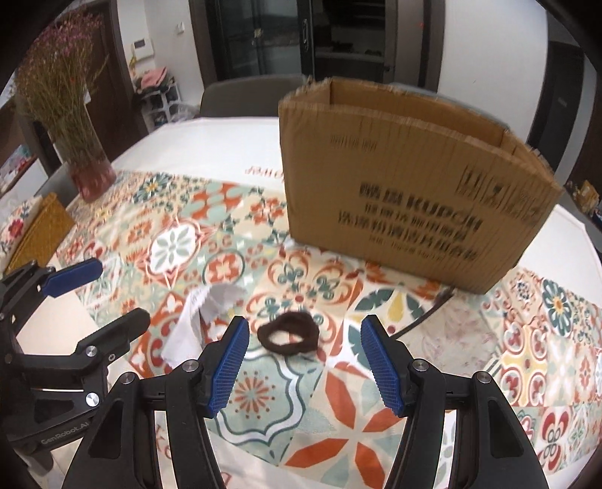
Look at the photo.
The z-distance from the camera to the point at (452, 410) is 0.14 m.
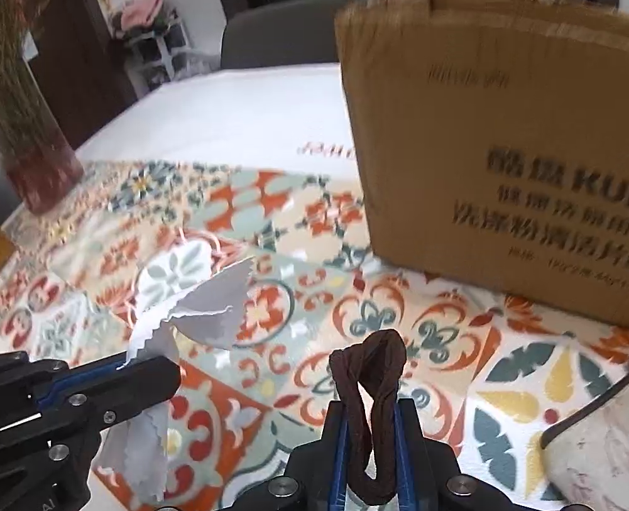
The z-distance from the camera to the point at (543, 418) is 0.15 m.
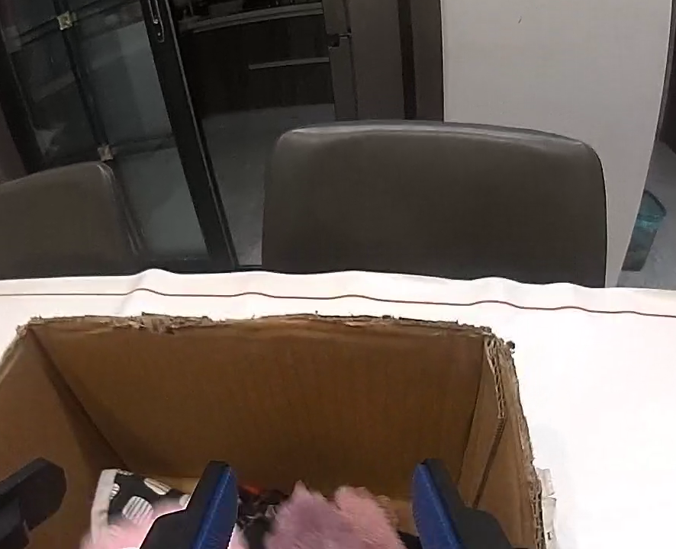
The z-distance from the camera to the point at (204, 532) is 0.08 m.
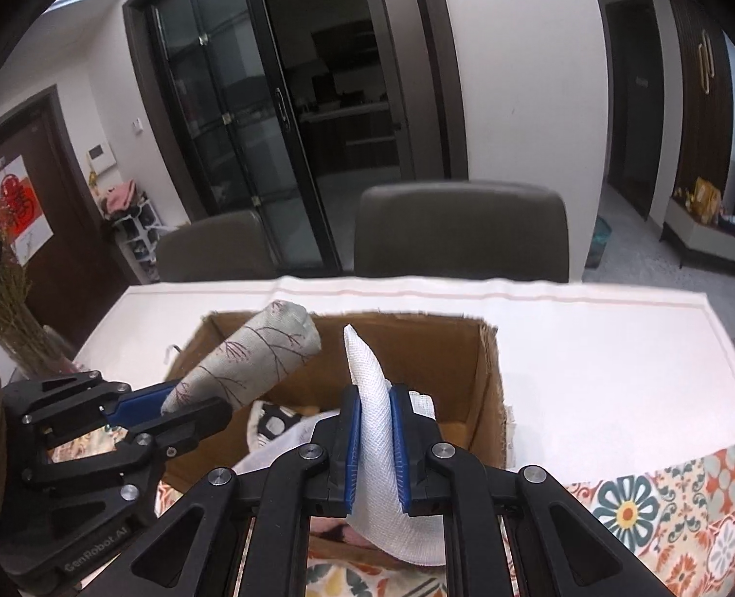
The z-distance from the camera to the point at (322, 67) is 2.62 m.
